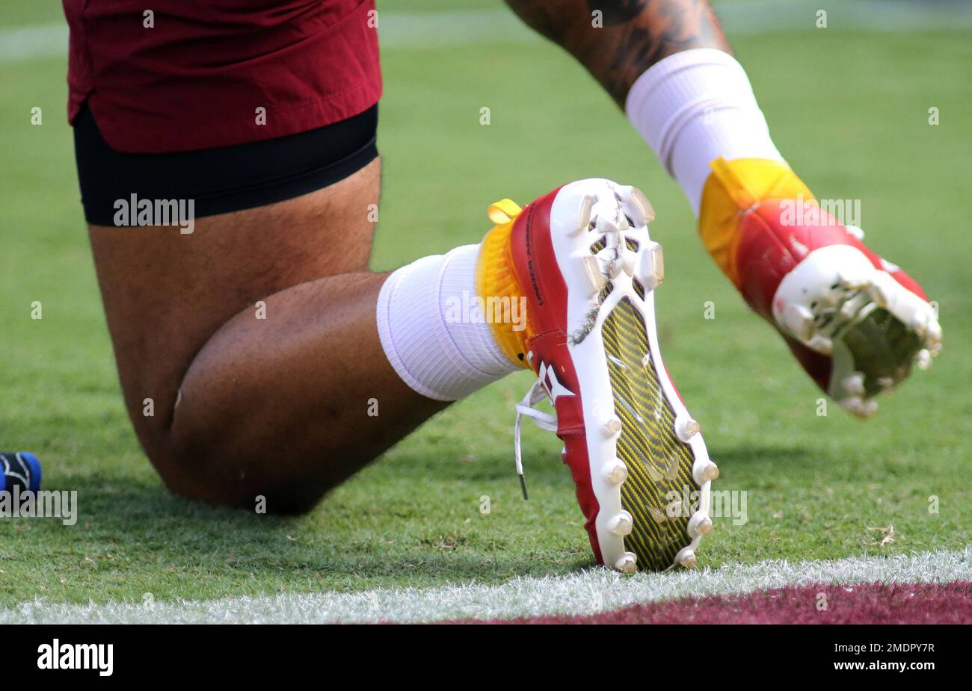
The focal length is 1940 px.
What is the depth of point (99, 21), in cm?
161.7
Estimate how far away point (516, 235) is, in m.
1.426
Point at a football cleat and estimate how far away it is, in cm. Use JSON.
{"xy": [603, 368], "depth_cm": 137.7}
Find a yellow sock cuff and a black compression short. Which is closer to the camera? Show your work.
Yellow sock cuff: pixel (502, 279), depth ≈ 142.7 cm
Black compression short: pixel (220, 168), depth ≈ 161.7 cm
Depths: 142.7 < 161.7
Closer to the camera: yellow sock cuff
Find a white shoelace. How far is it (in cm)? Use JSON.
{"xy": [537, 420], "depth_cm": 144.5}
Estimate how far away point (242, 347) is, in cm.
157.6
